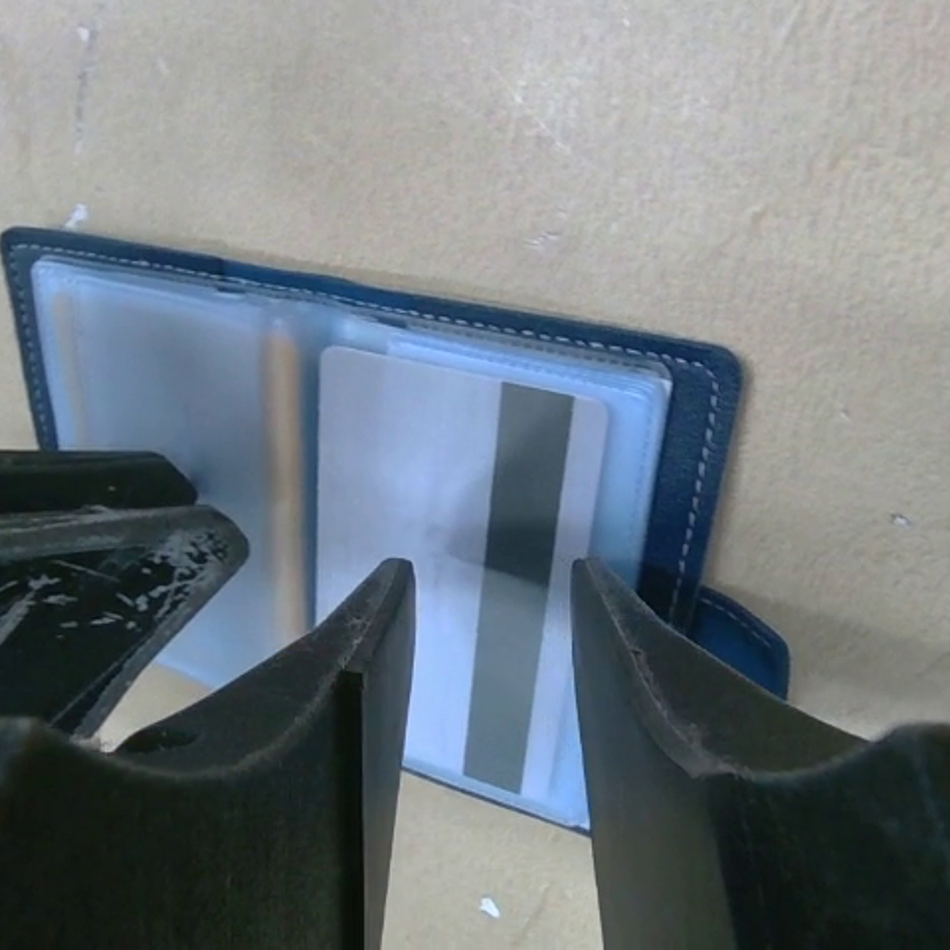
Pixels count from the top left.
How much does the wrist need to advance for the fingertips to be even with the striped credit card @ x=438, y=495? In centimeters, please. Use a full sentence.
In the pointing direction, the distance still to close between the jaws and the striped credit card @ x=438, y=495 is 1.9 centimeters.
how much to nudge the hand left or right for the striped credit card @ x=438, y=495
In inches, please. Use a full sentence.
Compared with the fingertips, the striped credit card @ x=438, y=495 sits off to the side by 0.4 inches left.
